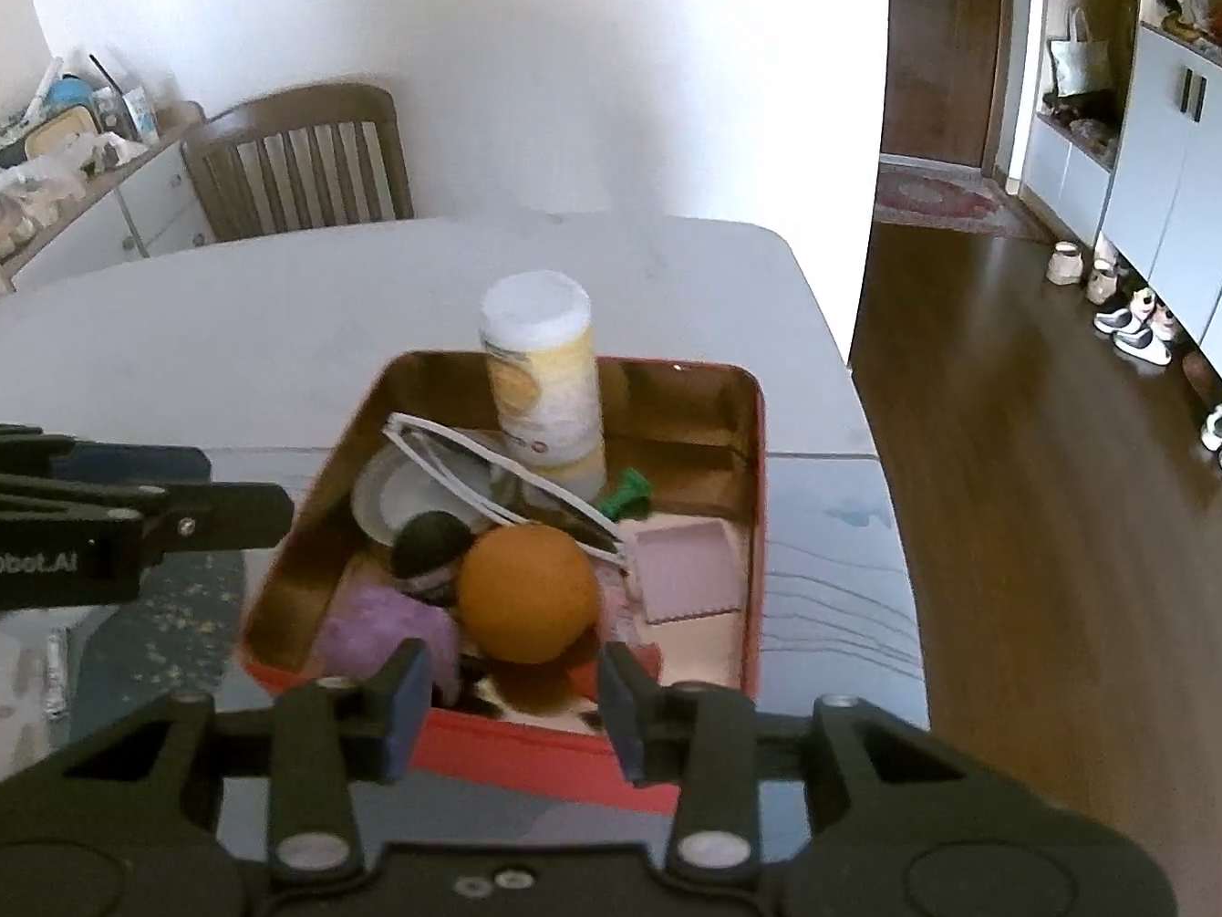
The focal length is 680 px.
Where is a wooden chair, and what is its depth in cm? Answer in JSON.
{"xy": [300, 157], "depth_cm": 113.3}
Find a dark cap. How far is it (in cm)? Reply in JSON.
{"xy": [431, 557], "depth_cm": 27.0}
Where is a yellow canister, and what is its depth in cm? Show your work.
Position in the image: (543, 371)
Edges: (492, 392), (598, 380)
Span in the image = sqrt((598 - 492)^2 + (392 - 380)^2) = 107 px
Actual span ≈ 4.4 cm
Distance from the camera = focal length * actual span / span in the image = 680 * 4.4 / 107 = 28.0 cm
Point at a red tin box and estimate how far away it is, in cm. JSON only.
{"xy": [756, 458], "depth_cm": 26.8}
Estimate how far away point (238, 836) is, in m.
0.243
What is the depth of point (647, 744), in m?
0.094
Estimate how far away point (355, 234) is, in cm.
59.0
